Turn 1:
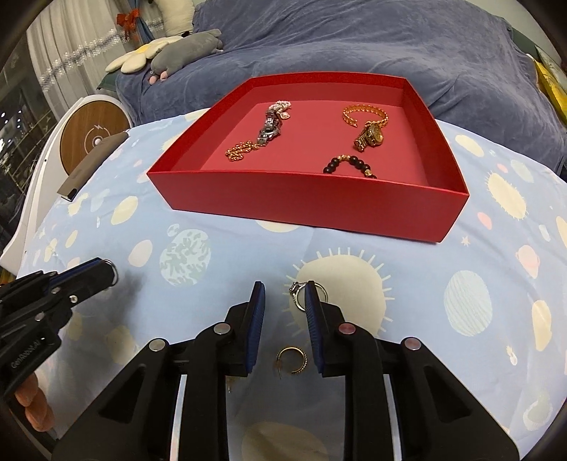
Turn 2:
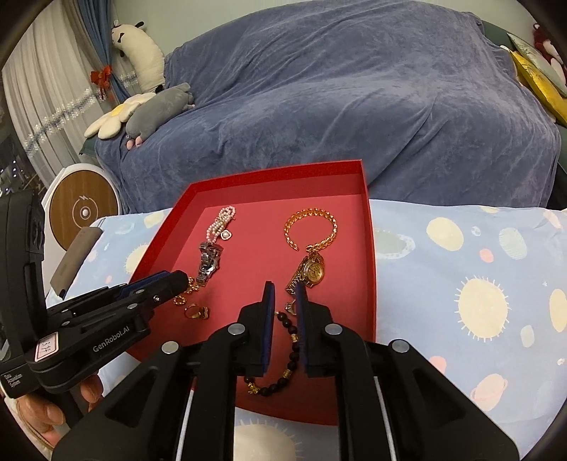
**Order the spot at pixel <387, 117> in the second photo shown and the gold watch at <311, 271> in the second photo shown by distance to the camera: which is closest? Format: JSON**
{"answer": "gold watch at <311, 271> in the second photo shown"}

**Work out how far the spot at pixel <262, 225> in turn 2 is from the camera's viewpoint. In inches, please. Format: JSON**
{"answer_in": 10.4}

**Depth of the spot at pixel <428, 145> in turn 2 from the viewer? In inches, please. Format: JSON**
{"answer_in": 19.6}

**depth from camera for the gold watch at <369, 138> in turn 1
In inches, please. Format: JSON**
{"answer_in": 7.6}

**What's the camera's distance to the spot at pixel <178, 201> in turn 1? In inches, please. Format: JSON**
{"answer_in": 7.1}

